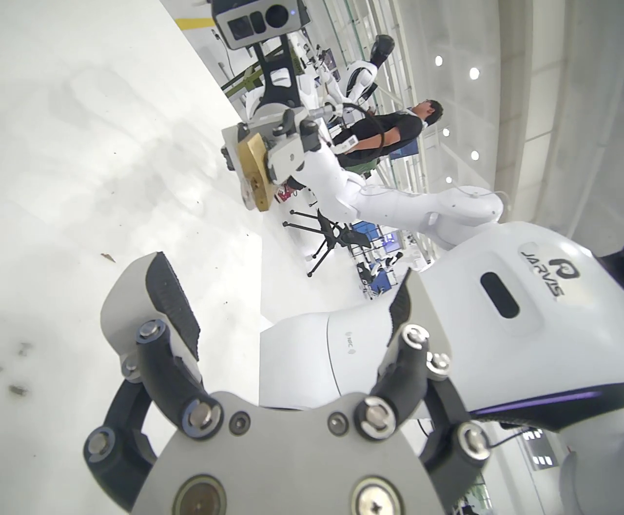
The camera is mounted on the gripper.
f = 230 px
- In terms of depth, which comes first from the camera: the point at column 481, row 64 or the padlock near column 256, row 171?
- The padlock near column 256, row 171, by the look of it.
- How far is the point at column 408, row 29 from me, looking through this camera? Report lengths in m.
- Approximately 3.85 m.
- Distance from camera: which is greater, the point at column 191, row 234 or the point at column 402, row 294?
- My answer is the point at column 191, row 234.
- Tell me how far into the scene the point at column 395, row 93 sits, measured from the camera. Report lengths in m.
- About 4.73 m from the camera.
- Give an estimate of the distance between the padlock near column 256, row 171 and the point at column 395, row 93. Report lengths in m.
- About 6.12 m, straight-line.
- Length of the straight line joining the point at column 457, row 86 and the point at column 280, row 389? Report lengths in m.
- Around 5.61 m, point to point.
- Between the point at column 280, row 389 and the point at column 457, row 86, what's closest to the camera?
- The point at column 280, row 389 is the nearer one.
